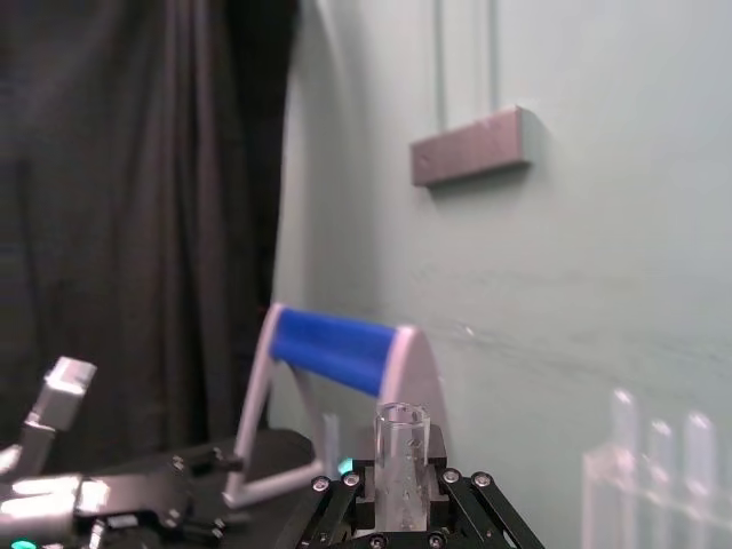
How much more distant from the viewpoint is point (x=102, y=168) than point (x=276, y=327)? Tell me briefly.

About 49 cm further away.

How much more distant from the viewpoint is point (x=302, y=233) than point (x=539, y=100)? Tell me briefly.

About 68 cm further away.

How much more distant from the viewpoint is point (x=253, y=104) than point (x=195, y=98)? Tell me briefly.

About 18 cm further away.

Is point (x=5, y=192) in excess of 170 cm from the lens? Yes or no?

No.

Find the distance between point (x=539, y=100) and point (x=5, y=192). Answer in a sentence.

My estimate is 118 cm.

